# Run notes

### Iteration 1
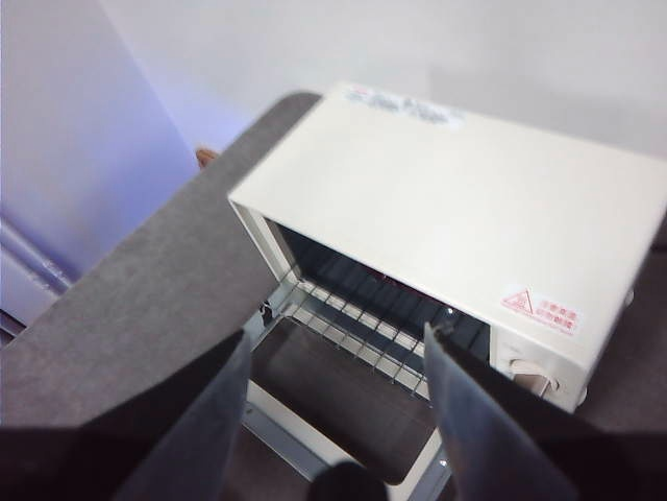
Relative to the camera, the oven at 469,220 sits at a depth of 38.1 centimeters.
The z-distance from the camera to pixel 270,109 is 89.9 centimeters.
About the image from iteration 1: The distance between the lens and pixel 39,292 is 129.6 centimeters.

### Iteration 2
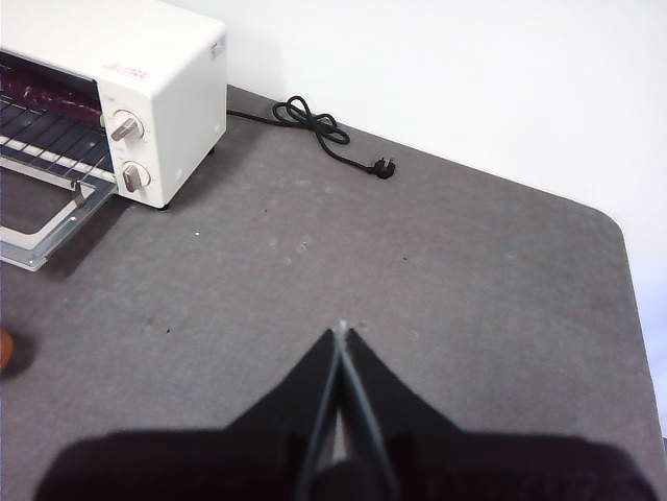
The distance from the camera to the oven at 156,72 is 52.6 centimeters.
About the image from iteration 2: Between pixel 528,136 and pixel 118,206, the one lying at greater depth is pixel 528,136.
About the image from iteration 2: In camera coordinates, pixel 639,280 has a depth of 97.2 centimeters.
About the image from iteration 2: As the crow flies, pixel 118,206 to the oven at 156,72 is 21.5 centimeters.
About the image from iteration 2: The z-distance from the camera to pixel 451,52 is 76.3 centimeters.
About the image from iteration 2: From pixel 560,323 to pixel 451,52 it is 45.5 centimeters.
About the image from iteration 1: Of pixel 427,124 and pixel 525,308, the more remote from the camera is pixel 427,124.
